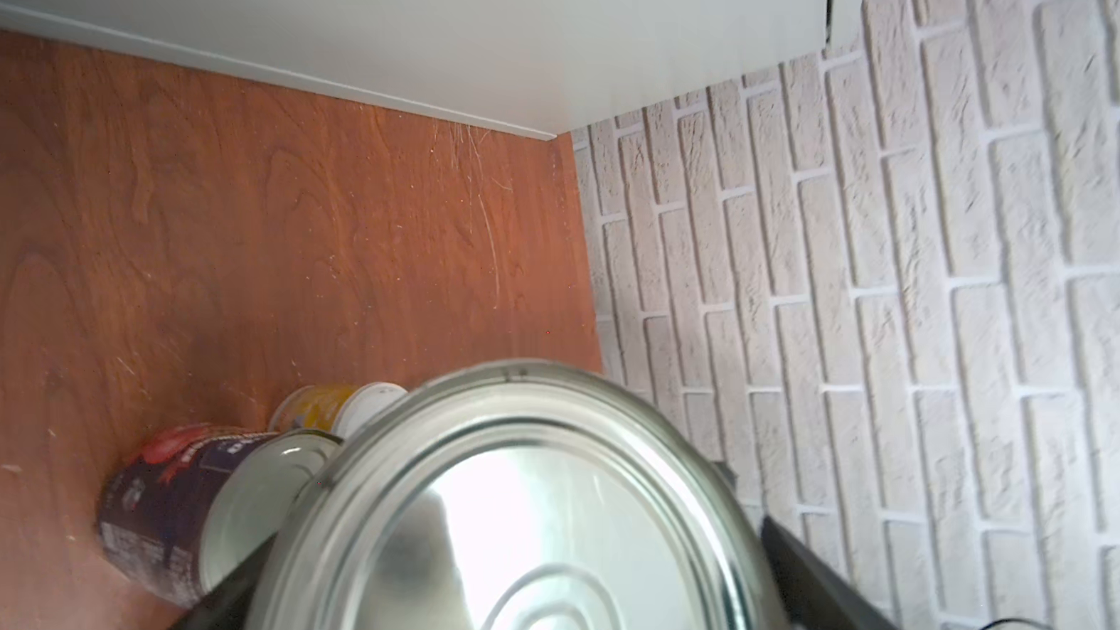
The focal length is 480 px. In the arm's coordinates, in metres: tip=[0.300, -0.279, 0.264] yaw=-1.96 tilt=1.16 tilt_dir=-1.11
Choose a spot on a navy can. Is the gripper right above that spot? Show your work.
Navy can: at (170, 497)
Where the gripper would land: (525, 555)
Error right in the image ≈ 0.012 m (measured parallel to the ground, though from here the point appears left of the landing spot)
Error up in the image ≈ -0.001 m
Image right, in the arm's axes = (cos(yaw), sin(yaw)) = (cos(-1.96), sin(-1.96)) = (-0.379, -0.925)
Image up, in the arm's axes = (-sin(yaw), cos(yaw)) = (0.925, -0.379)
Move = error right × image right + error up × image up = 0.012 × (-0.379, -0.925) + (-0.001) × (0.925, -0.379) = (-0.005, -0.011) m
Target = tip + move = (0.300, -0.279) + (-0.005, -0.011) = (0.295, -0.290) m
Distance to move = √((-0.005)² + (-0.011)²) = 0.012 m
Lined up (within 0.02 m)? 0.012 < 0.02, so yes
